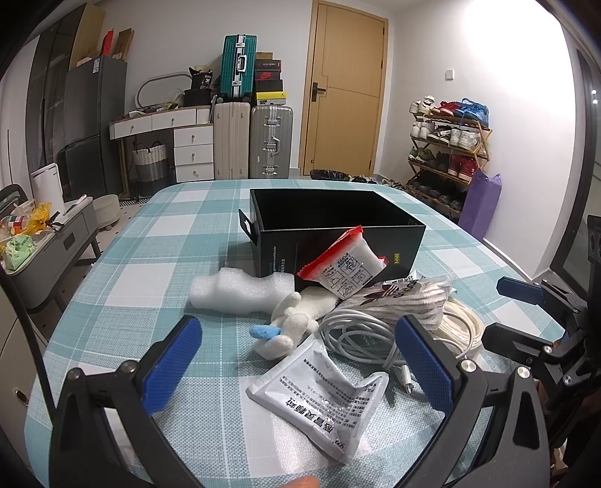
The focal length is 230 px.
I need to know: is point 364,148 over 1 m from the camera? (Y/N)
Y.
I need to know: is point 481,290 over 0.1 m from the camera? (Y/N)
Y.
I need to know: is point 339,310 over 0.087 m from the camera? (Y/N)
Y.
I need to know: is point 418,190 over 4 m from the camera? (Y/N)
N.
I need to know: is point 289,339 over 0.3 m from the camera? (Y/N)
N.
I need to know: is point 372,334 over 0.2 m from the camera? (Y/N)
N.
How far off is point 236,151 from whoever took this picture?
Somewhere near 1.736 m.
